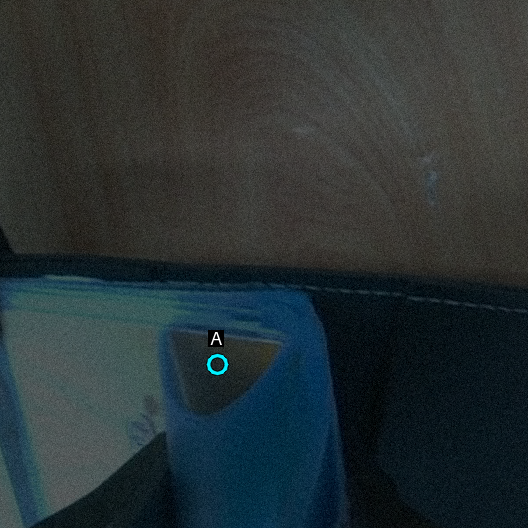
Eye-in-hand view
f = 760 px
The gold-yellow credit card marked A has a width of 1.6 cm.
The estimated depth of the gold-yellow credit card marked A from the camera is 13.0 cm.
